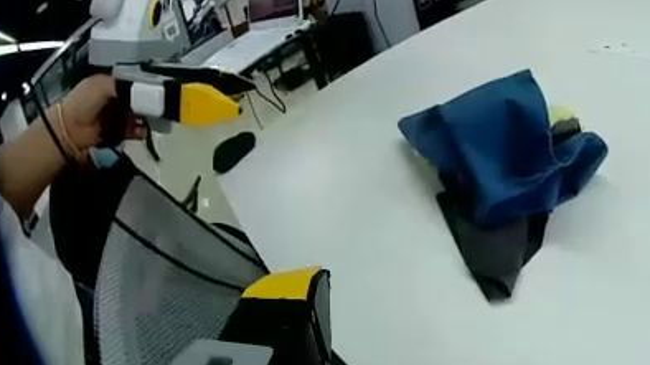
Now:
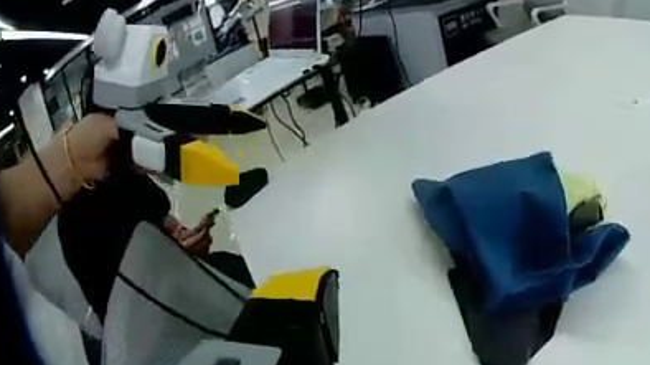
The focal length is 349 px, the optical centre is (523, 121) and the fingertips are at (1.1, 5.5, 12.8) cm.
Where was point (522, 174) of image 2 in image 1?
[505, 88]
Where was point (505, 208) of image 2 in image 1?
[493, 119]
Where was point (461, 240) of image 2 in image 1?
[451, 157]
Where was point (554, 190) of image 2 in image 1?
[535, 100]
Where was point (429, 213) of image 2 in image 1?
[418, 142]
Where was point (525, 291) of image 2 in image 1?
[514, 197]
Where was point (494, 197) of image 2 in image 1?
[481, 110]
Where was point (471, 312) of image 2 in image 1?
[461, 227]
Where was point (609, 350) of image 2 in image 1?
[595, 262]
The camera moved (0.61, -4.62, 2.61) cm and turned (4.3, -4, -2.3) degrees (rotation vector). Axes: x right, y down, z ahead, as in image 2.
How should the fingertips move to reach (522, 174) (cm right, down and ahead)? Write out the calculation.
Match in image 1: (505, 88)
Lens distortion: small
Corrected for the turn = (505, 88) rotated by (-4.3, 4, 2.3) degrees = (530, 114)
Shift in y = 114 - 174 = -60 px
Pixels from centre = 114 - 121 = -7 px
Depth = (focal length × move down - pixels from centre × move ahead) / shift = (349 × (-4.62) - (-7) × 2.61) / (-60) = (-1612.38 - (-18.27)) / (-60) = -1594.11 / (-60) = 26.6 cm
Right of the camera = (x - centre x) × depth / focal length = (522 - 523) × 26.6 / 349 = -0.1 cm
Down from the camera = (y - centre y) × depth / focal length = (174 - 121) × 26.6 / 349 = 4.0 cm
Offset = (right, down, depth) - fingertips = (-0.1, 4.0, 26.6) - (1.1, 5.5, 12.8) = (-1.2, -1.5, 13.8) cm
Between the fingers? no
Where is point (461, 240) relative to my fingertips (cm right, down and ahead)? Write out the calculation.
Match in image 1: (451, 157)
Lens distortion: too large to triangulate
Depth by eye ≈ 26.4 cm
Right of the camera ≈ -5.0 cm
Down from the camera ≈ 9.5 cm
Offset = (right, down, depth) - fingertips = (-5.0, 9.5, 26.4) - (1.1, 5.5, 12.8) = (-6.1, 4.0, 13.6) cm
Between the fingers? no
